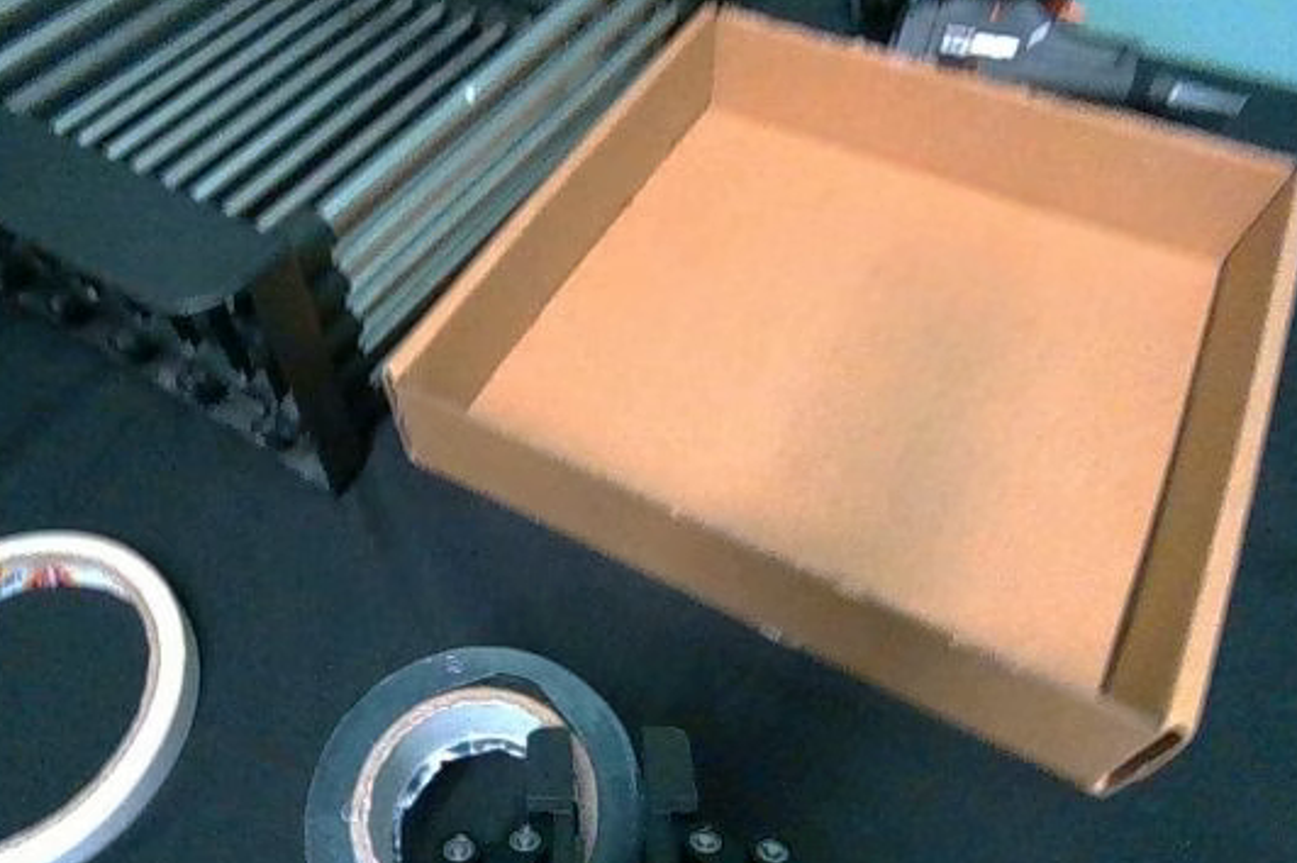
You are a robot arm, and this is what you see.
What's the actual width across the brown box in centimetres? Round it.
Answer: 20 cm.
